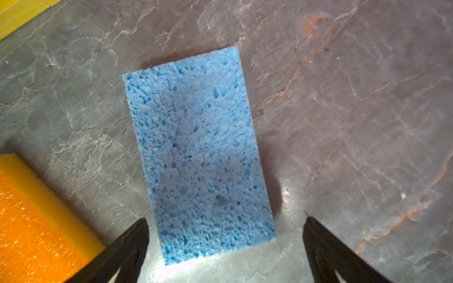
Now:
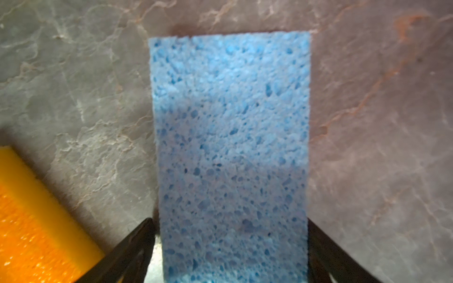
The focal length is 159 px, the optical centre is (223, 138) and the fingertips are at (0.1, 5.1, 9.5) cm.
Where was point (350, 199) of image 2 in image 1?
[290, 165]
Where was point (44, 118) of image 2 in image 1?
[42, 129]
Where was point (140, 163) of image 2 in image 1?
[119, 155]
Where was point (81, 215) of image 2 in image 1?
[74, 204]
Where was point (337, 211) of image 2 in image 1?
[281, 176]
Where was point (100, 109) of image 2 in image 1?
[85, 116]
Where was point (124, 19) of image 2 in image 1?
[99, 46]
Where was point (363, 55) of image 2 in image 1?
[283, 51]
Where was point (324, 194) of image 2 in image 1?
[269, 164]
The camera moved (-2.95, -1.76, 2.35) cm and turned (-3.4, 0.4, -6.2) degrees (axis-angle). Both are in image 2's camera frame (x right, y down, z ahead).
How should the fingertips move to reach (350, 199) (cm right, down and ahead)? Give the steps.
In image 1: (290, 165)
Lens distortion: small
With the camera's turn undone = (290, 165) rotated by (3.4, -0.4, 6.2) degrees = (285, 162)
Disparity in x = 285 − 350 = -65 px
Pixels from centre = 285 − 223 = 62 px
Depth = (focal length × move right − pixels from centre × move ahead) / disparity = (159 × (-2.95) − 62 × 2.35) / (-65) = (-469.05 − 145.7) / (-65) = -614.75 / (-65) = 9.5 cm
Right of the camera ≈ 7.5 cm
Down from the camera ≈ 3.4 cm
Offset = (right, down, depth) − fingertips = (7.5, 3.4, 9.5) − (0.1, 5.1, 9.5) = (7.4, -1.7, 0.0) cm
Between the fingers? no
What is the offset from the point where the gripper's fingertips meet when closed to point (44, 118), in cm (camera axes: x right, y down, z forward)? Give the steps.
In image 1: (42, 129)
Lens distortion: small
With the camera's turn undone = (42, 129) rotated by (3.4, -0.4, 6.2) degrees = (40, 99)
Disparity in y = 99 − 118 = -19 px
Pixels from centre = 99 − 138 = -39 px
Depth = (focal length × move down − pixels from centre × move ahead) / disparity = (159 × (-1.76) − (-39) × 2.35) / (-19) = (-279.84 − (-91.65)) / (-19) = -188.19 / (-19) = 9.9 cm
Right of the camera = (x − centre x) × depth / focal length = (44 − 223) × 9.9 / 159 = -11.1 cm
Down from the camera = (y − centre y) × depth / focal length = (118 − 138) × 9.9 / 159 = -1.2 cm
Offset = (right, down, depth) − fingertips = (-11.1, -1.2, 9.9) − (0.1, 5.1, 9.5) = (-11.2, -6.3, 0.4) cm
Between the fingers? no
